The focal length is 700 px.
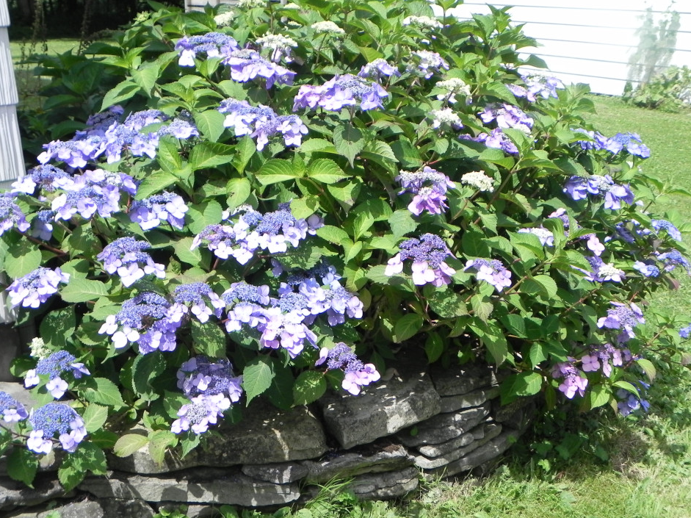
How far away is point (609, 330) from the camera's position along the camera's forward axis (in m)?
2.81

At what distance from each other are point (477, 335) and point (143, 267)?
1195 mm

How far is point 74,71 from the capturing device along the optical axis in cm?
301

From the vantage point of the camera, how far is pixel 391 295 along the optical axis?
247cm

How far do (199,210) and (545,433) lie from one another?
5.77 ft

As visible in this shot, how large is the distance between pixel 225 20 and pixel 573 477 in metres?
2.39

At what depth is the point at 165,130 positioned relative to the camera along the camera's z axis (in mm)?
2396

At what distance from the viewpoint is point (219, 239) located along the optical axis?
2134 millimetres

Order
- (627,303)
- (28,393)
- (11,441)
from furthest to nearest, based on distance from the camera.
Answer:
(627,303) → (28,393) → (11,441)

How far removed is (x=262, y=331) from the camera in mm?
2075

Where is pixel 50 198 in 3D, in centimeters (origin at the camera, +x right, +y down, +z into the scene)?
(-96, -20, 230)

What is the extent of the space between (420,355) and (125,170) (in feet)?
4.33

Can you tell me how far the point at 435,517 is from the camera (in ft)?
8.31

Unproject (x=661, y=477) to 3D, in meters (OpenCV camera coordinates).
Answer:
(1.29, 0.89, 2.84)

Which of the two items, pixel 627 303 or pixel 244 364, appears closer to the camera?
pixel 244 364

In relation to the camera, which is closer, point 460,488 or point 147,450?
point 147,450

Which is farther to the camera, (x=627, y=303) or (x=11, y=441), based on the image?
(x=627, y=303)

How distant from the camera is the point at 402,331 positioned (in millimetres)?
2425

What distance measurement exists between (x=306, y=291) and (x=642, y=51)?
888 cm

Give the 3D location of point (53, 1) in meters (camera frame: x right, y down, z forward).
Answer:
(-9.16, -8.09, 22.24)

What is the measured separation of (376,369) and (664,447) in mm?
1468

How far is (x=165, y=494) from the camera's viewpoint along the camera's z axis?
2279mm

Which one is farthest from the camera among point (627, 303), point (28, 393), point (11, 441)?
point (627, 303)
